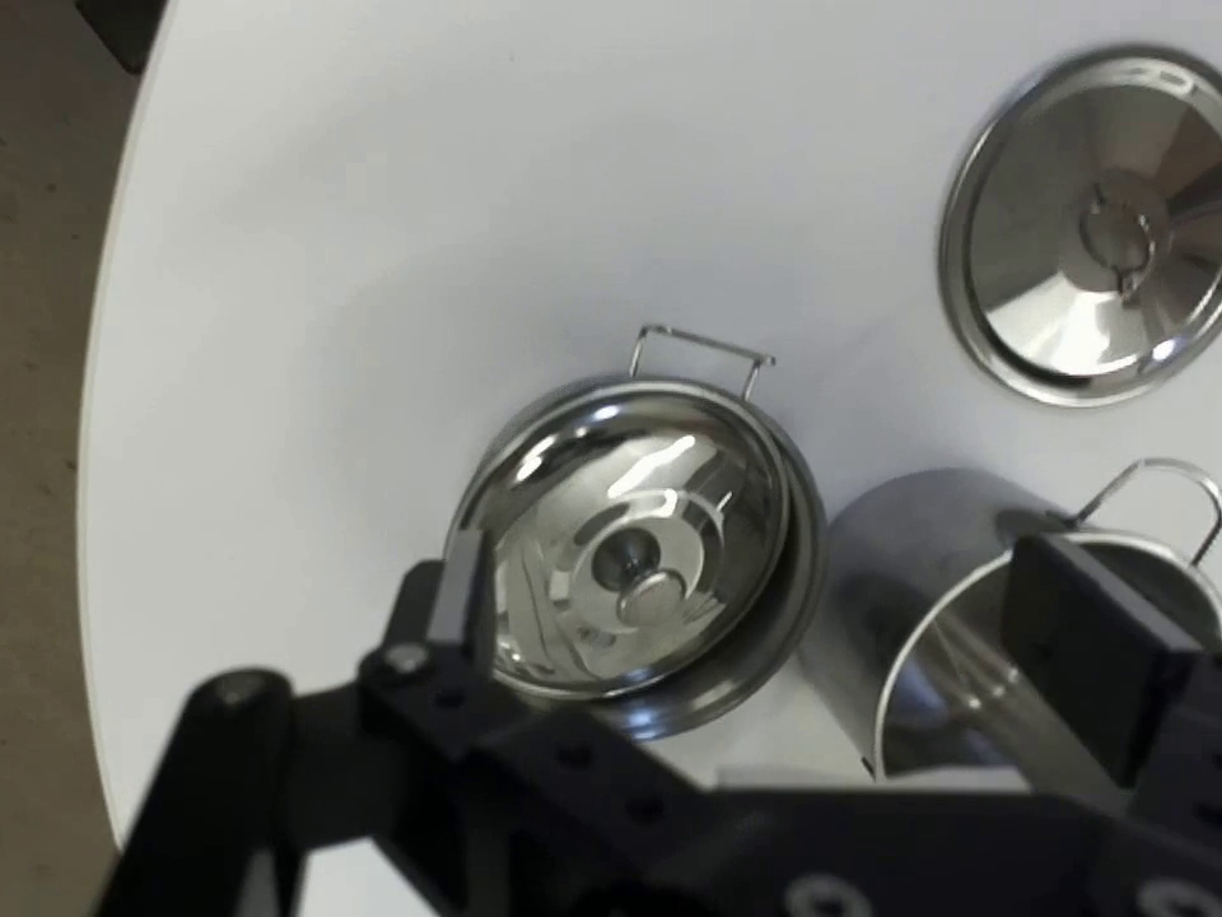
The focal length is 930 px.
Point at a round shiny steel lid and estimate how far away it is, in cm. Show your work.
Position in the image: (629, 501)
Opposite edges: (593, 383), (666, 674)
Span in the image = √((666 − 593)² + (674 − 383)²) = 300 px
Actual span ≈ 8.7 cm
Depth = focal length × actual span / span in the image = 930 × 8.7 / 300 = 27.0 cm
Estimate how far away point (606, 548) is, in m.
0.262
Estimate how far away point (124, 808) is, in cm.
29.4
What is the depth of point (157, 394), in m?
0.258
